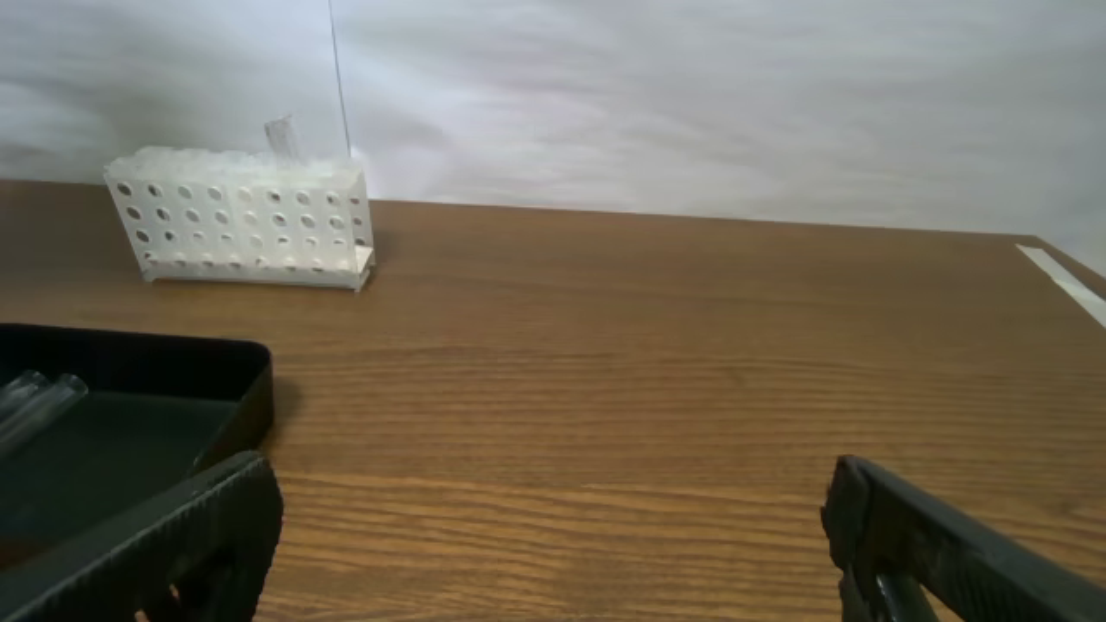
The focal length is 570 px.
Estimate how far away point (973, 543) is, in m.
0.068
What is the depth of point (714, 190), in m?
0.609
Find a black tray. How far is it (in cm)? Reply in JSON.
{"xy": [175, 408], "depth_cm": 33.8}
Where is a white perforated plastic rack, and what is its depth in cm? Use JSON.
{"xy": [235, 216], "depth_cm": 43.5}
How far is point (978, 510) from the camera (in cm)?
31.0
